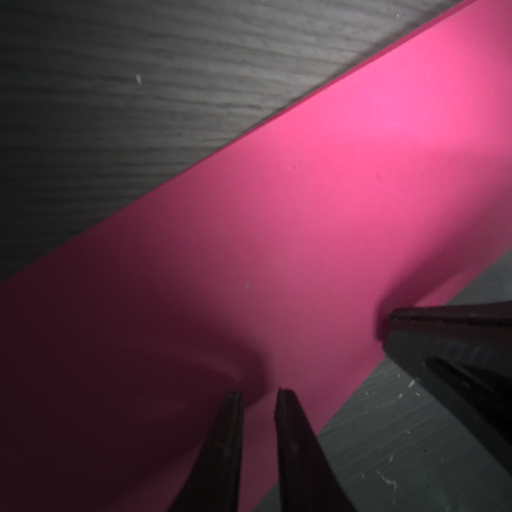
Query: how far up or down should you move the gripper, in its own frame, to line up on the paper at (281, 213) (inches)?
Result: Up 2.3 inches.
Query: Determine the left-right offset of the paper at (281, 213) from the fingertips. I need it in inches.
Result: Right 0.3 inches.
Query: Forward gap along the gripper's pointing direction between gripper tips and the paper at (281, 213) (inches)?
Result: 0.7 inches.
